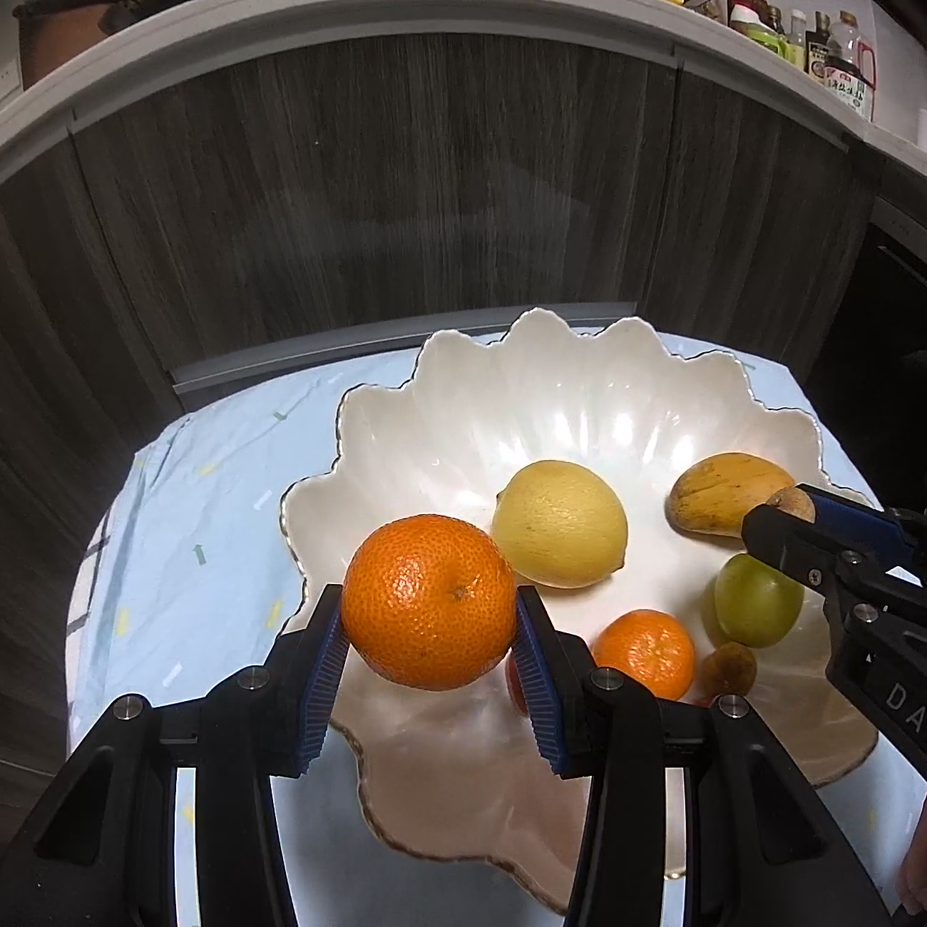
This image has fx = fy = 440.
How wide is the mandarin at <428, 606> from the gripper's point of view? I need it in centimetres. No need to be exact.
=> 4 centimetres
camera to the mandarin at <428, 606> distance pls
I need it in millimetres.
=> 96 millimetres
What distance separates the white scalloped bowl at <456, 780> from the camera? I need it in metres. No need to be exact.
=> 0.13 metres
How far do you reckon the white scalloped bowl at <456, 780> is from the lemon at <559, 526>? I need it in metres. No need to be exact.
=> 0.11 metres
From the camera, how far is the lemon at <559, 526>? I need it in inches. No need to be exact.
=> 7 inches
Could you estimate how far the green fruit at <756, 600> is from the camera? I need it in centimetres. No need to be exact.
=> 15 centimetres
